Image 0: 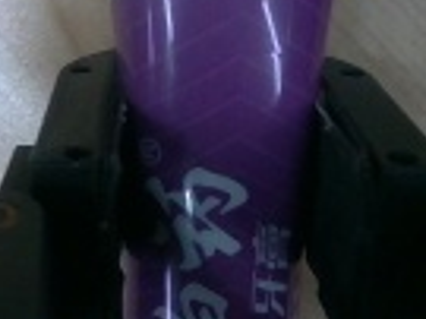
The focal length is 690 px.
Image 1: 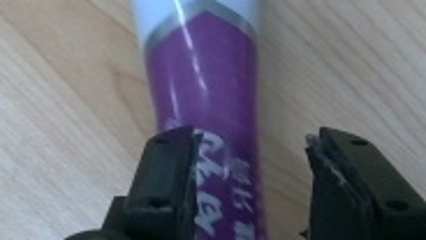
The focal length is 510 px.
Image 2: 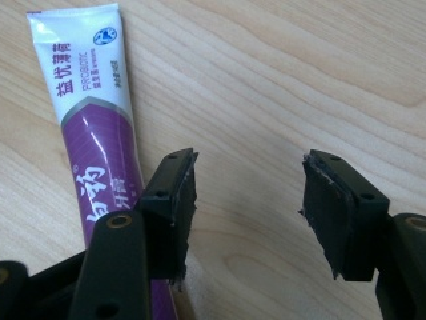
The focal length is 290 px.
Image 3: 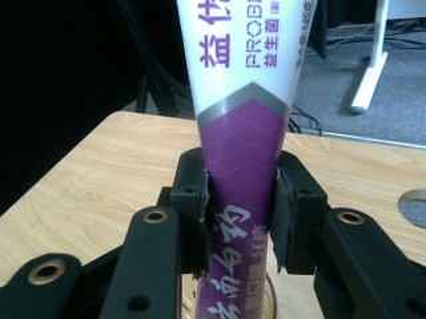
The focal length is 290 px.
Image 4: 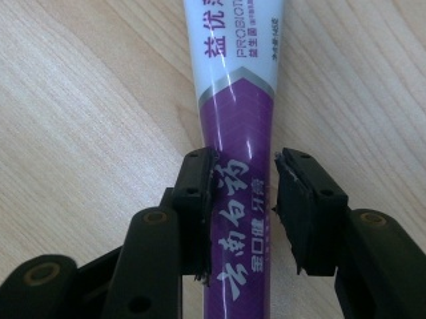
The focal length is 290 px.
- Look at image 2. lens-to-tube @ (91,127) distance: 5.0 inches.
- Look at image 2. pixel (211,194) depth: 5.7 inches.
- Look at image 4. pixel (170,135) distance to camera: 5.2 inches.
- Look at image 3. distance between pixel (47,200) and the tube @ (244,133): 18.8 inches.
